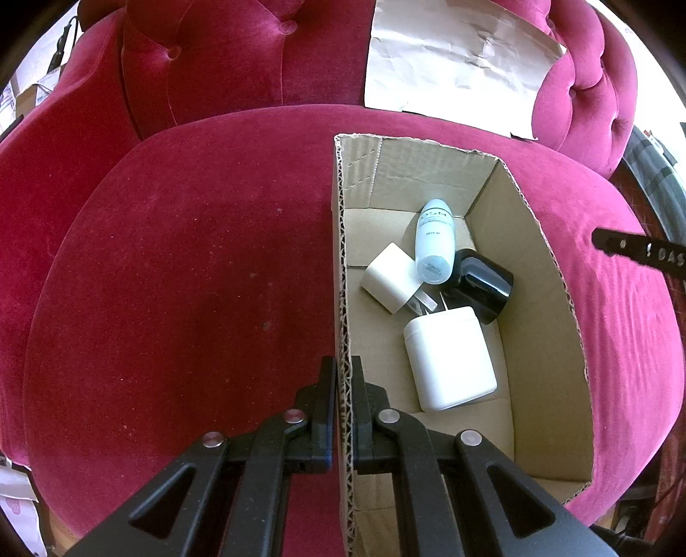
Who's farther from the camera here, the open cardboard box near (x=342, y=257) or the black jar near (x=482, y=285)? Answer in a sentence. I'd go with the black jar.
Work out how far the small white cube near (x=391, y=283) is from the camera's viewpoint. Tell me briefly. Close to 138 millimeters.
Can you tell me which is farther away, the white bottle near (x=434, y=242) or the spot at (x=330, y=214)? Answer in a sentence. The spot at (x=330, y=214) lies farther out.
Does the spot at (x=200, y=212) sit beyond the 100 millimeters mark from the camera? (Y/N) Y.
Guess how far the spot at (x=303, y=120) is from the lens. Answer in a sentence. It's roughly 272 millimeters from the lens.
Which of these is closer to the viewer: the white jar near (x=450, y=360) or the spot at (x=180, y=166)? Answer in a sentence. The white jar near (x=450, y=360) is closer to the camera.
